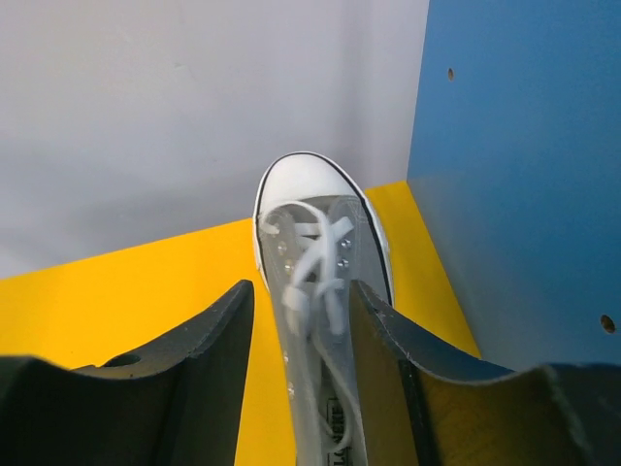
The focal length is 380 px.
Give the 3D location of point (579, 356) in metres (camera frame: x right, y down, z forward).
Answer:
(0.098, 0.044, 0.136)

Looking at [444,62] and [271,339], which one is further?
[271,339]

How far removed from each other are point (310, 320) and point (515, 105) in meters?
0.125

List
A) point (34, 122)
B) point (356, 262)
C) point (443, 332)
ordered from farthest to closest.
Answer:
point (34, 122) > point (443, 332) > point (356, 262)

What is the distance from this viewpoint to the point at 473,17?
152 millimetres

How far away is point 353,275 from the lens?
0.215 m

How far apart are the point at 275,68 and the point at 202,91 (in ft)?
0.225

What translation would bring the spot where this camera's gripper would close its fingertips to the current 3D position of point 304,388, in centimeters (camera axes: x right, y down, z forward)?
(0.1, 5.1, 2.9)

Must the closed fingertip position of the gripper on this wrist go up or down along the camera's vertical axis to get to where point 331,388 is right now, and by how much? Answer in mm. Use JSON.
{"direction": "down", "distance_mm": 52}

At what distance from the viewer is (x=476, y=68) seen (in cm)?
15.9

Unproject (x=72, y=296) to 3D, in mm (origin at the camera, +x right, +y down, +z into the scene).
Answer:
(-189, 48, 299)

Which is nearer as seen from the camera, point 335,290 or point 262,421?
point 335,290

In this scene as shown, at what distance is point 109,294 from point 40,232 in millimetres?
251

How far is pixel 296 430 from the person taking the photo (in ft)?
0.585

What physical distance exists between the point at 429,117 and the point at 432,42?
0.044 m

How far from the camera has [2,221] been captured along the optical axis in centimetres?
43.8

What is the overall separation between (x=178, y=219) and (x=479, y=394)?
48.4 cm

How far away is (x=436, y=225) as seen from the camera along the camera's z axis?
0.858 feet

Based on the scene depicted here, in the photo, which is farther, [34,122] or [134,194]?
[134,194]

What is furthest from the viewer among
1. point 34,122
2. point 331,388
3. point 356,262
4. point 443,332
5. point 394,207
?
point 34,122

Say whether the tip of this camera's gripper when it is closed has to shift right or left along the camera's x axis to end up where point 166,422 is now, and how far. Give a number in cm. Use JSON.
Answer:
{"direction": "left", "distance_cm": 1.8}

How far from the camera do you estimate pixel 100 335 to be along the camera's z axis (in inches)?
10.94

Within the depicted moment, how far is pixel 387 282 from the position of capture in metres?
0.240

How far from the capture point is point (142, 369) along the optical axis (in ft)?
0.217

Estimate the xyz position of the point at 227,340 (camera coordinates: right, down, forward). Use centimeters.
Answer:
(-2.1, 2.6, 9.5)

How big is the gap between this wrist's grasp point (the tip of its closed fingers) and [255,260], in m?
0.144

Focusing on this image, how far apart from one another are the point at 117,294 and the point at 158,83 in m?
0.180
